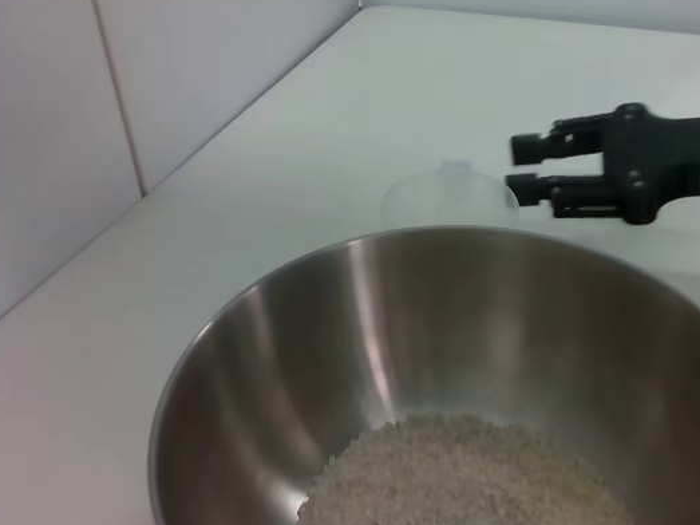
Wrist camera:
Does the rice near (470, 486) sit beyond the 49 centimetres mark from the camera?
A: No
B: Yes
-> A
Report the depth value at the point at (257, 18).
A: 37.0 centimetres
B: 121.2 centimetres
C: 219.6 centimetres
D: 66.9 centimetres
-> D
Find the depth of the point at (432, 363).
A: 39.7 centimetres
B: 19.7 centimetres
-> A
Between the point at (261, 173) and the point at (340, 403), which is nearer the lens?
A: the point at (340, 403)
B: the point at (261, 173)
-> A
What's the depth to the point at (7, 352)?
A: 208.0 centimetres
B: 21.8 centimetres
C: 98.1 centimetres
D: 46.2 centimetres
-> D
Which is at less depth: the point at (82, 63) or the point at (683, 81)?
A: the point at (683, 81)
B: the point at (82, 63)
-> B
